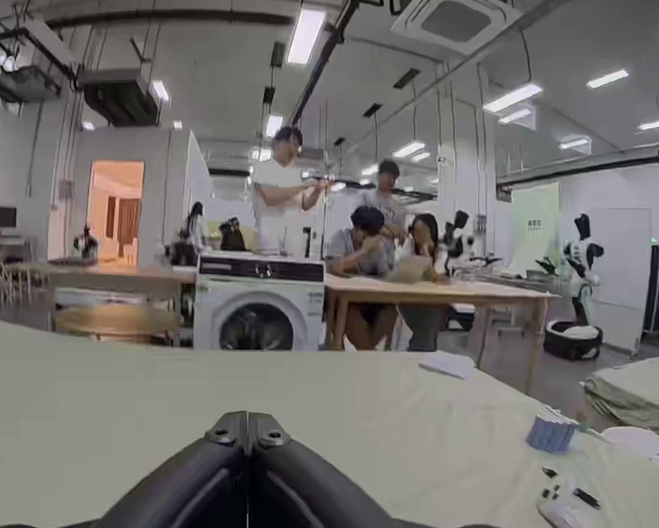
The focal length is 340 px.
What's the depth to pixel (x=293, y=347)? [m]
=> about 1.55 m
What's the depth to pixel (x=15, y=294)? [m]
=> about 3.01 m
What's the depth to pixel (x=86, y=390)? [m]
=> about 0.53 m
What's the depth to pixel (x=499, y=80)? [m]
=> about 6.63 m
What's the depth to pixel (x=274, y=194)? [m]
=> about 2.07 m
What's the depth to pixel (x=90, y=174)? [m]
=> about 5.16 m
